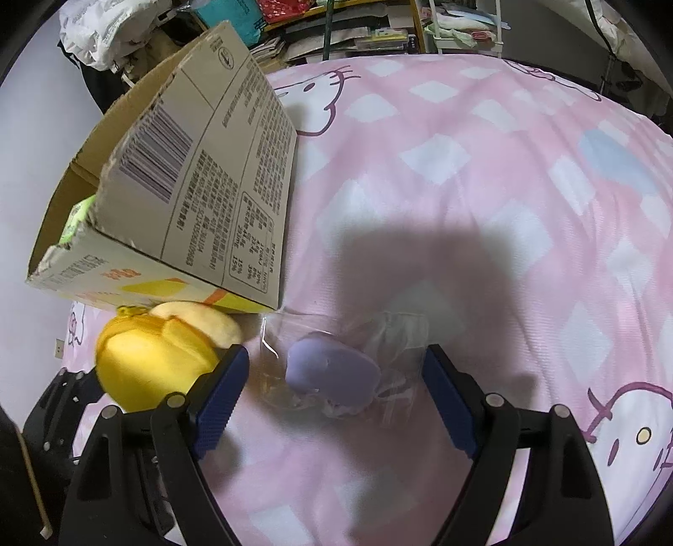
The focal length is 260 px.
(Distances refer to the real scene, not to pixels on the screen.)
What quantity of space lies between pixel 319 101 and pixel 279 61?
786mm

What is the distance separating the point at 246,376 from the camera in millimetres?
106

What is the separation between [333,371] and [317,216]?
0.293ft

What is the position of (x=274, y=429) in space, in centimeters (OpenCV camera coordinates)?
(-3.2, 8.0, 11.8)

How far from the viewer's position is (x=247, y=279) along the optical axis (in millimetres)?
112

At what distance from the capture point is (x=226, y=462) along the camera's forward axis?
11.9cm

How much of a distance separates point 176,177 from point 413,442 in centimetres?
14.2

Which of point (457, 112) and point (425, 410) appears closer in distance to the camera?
point (425, 410)

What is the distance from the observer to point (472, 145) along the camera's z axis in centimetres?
13.2

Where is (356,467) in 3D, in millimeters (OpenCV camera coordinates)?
(10, 91, 101)

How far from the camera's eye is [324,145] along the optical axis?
172 millimetres

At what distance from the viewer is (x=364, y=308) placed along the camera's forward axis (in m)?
0.12

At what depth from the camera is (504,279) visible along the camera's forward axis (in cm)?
10.6

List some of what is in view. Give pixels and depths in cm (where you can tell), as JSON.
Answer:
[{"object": "pink checked bedspread", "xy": [483, 189], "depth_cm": 12.2}, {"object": "box", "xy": [201, 168], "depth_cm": 8.2}, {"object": "clear plastic bag", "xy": [332, 370]}]

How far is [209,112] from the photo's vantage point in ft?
0.27

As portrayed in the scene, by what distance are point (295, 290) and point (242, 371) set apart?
5.4 cm

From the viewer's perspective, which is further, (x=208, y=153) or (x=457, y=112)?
(x=457, y=112)

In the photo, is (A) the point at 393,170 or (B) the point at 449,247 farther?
(A) the point at 393,170
